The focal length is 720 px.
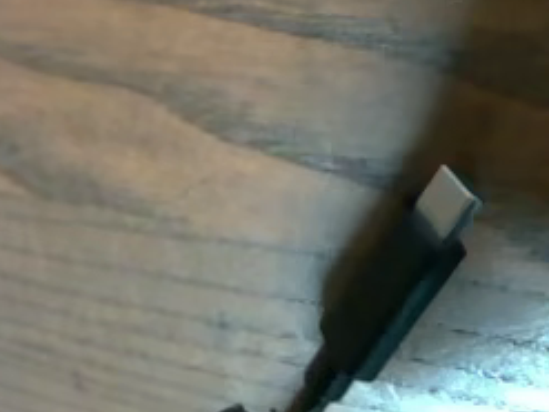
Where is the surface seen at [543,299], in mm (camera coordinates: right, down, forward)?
(35, 12, 89)

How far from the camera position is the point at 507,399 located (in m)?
0.096

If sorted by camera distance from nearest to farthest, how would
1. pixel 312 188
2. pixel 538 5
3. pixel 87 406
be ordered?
pixel 538 5
pixel 312 188
pixel 87 406

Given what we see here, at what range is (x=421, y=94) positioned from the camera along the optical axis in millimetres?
87

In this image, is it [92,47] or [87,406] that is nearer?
[92,47]

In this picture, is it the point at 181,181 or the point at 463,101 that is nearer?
the point at 463,101

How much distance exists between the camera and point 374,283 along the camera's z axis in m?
0.099

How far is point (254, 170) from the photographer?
4.08 inches

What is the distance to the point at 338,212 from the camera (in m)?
0.099

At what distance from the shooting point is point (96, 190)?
120 mm

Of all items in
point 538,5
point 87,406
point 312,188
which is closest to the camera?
point 538,5

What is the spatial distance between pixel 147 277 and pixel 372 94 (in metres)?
0.052

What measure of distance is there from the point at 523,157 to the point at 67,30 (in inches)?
2.69

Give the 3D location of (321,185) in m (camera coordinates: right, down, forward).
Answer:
(0.007, -0.003, 0.099)

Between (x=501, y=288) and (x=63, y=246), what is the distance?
0.074m

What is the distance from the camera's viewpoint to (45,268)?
13.3cm

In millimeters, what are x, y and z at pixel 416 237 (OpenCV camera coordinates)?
(19, 4, 93)

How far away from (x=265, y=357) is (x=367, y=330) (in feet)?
0.070

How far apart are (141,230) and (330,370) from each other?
0.037 metres

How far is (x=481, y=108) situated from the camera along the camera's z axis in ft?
0.275

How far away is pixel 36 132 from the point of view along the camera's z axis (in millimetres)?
122
